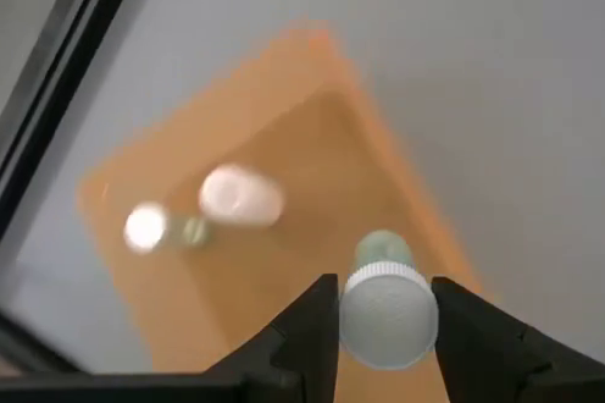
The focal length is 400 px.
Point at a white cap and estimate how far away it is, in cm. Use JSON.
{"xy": [389, 315], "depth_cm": 9.5}
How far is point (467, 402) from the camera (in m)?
0.081
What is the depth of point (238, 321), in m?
0.294
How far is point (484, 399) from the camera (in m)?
0.074
